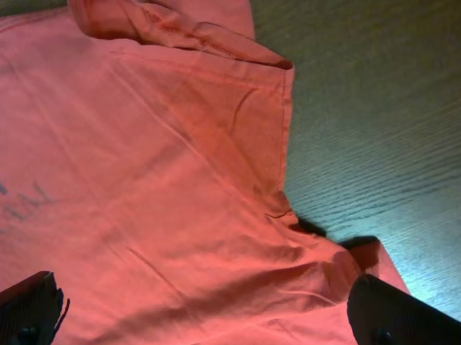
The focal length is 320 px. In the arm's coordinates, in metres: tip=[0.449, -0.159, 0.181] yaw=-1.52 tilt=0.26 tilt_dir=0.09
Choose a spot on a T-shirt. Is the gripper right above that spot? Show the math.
T-shirt: pixel (90, 155)
Spot straight below the gripper: (206, 176)
Gap right in the picture ≈ -0.102 m
Gap up in the picture ≈ 0.018 m
Picture right, in the arm's axes = (cos(yaw), sin(yaw)) = (cos(-1.52), sin(-1.52)) = (0.051, -0.999)
Picture up, in the arm's axes = (-sin(yaw), cos(yaw)) = (0.999, 0.051)
Move = gap right × picture right + gap up × picture up = -0.102 × (0.051, -0.999) + 0.018 × (0.999, 0.051) = (0.013, 0.103) m
New position = tip + move = (0.449, -0.159) + (0.013, 0.103) = (0.462, -0.056) m
Length of the move = √(0.013² + 0.103²) = 0.104 m
Lined up (within 0.02 m)? 0.104 ≥ 0.02, so no
